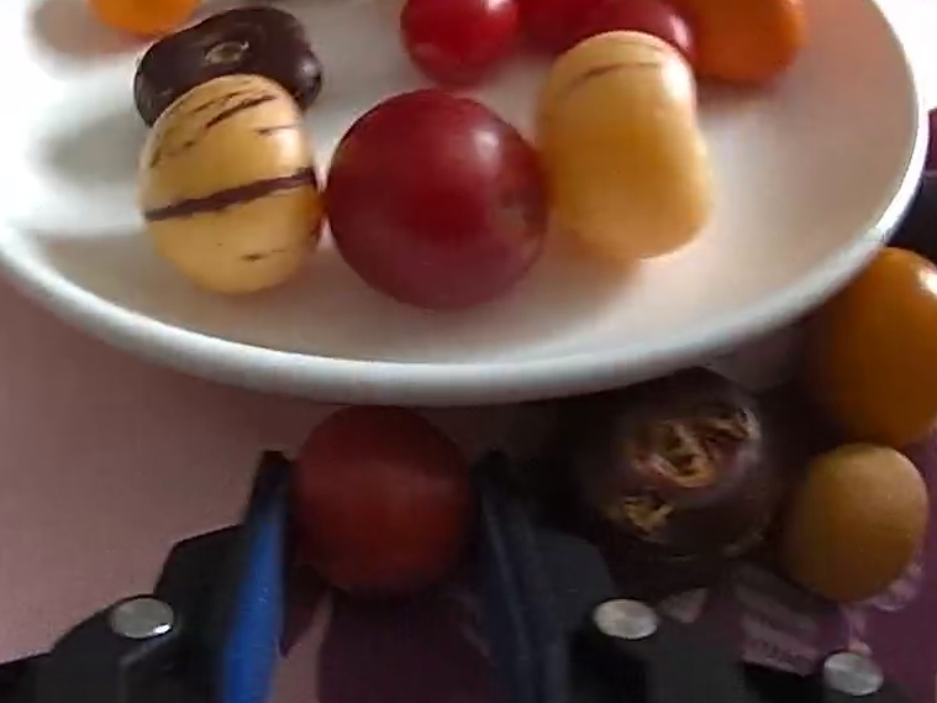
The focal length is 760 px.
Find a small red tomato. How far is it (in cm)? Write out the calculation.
Pixel: (383, 496)
Opposite edges: (296, 501), (470, 501)
Span in the image = 470 − 296 = 174 px
Physical span ≈ 2.5 cm
Depth = focal length × physical span / span in the image = 760 × 2.5 / 174 = 10.9 cm
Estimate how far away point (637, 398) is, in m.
0.12
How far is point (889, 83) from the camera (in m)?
0.15
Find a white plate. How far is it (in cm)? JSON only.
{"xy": [19, 168], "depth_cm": 15.7}
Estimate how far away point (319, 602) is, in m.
0.12
